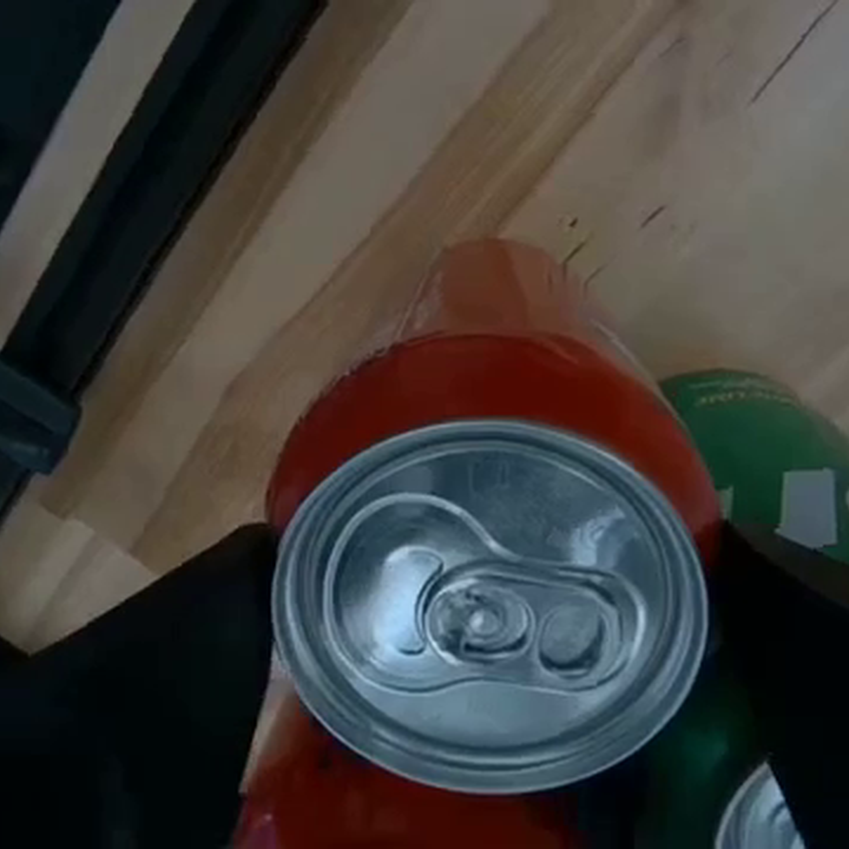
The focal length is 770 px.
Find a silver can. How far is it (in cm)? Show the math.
Location: (489, 593)
Opposite edges: (274, 606), (703, 606)
Apparent size = 703 - 274 = 429 px
Physical size ≈ 5.1 cm
Distance = focal length × physical size / apparent size = 770 × 5.1 / 429 = 9.2 cm
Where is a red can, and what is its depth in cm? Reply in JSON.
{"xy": [505, 352], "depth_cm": 9.3}
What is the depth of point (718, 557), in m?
0.10
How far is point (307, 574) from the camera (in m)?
0.09
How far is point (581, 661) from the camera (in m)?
0.09
